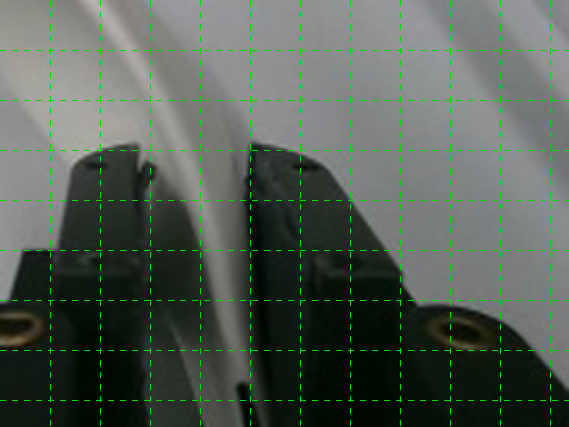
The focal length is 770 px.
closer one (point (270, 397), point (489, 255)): point (270, 397)
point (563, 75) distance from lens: 13 cm
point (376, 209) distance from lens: 12 cm
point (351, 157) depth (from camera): 12 cm
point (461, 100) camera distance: 13 cm
